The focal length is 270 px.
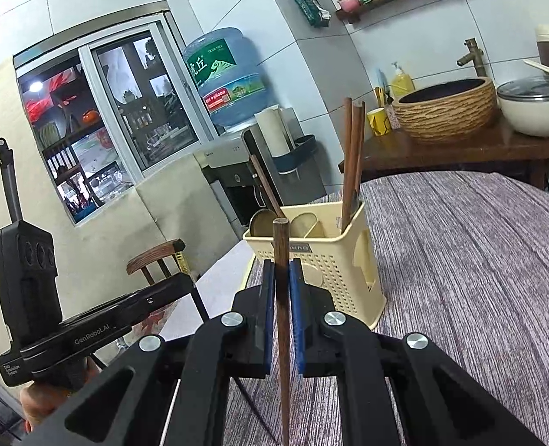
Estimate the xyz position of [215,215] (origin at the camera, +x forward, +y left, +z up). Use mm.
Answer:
(1182, 267, 30)

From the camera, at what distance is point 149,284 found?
0.927 metres

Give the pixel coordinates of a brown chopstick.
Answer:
[280, 309]

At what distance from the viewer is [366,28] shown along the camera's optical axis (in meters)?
0.904

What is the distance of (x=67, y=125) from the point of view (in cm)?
87.9

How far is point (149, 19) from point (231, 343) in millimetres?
1389

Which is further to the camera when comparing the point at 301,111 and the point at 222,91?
the point at 301,111

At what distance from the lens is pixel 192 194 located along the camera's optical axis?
1114 mm

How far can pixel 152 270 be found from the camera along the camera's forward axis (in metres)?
0.968

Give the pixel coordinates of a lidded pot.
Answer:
(540,109)

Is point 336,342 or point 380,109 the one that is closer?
point 336,342

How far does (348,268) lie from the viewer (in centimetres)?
25.5

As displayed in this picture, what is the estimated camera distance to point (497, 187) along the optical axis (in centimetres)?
38.2

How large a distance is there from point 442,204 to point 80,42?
1387mm

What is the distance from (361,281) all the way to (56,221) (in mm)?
1038

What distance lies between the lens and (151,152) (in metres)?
1.048

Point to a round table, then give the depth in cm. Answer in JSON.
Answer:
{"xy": [474, 265], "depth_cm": 28.9}

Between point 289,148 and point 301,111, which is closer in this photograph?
point 289,148

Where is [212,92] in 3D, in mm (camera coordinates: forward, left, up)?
(889, 236, 480)

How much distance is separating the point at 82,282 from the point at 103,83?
81.7 cm
